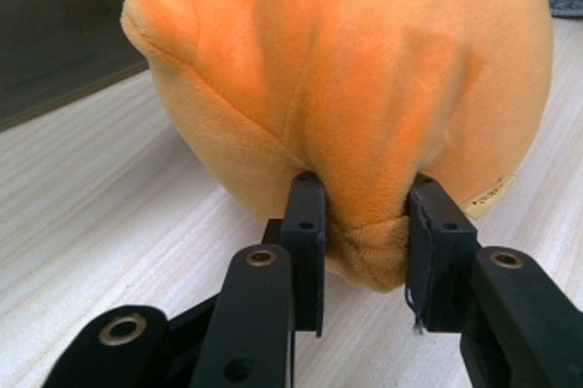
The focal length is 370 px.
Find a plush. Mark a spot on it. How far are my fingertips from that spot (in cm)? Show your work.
Where the fingertips would meet: at (361, 207), depth ~ 11.4 cm
Plush: at (366, 81), depth ~ 8.3 cm
Forward = object depth - fingertip depth = 8.3 - 11.4 = -3.1 cm
Right of the fingertips ~ -0.1 cm
Down from the fingertips ~ -3.0 cm
Straight-line distance = sqrt(forward**2 + right**2 + down**2) = sqrt((-3.1)**2 + (-0.1)**2 + (-3.0)**2) = 4.3 cm
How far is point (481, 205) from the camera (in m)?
0.13
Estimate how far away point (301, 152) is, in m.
0.10
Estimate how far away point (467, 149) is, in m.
0.10
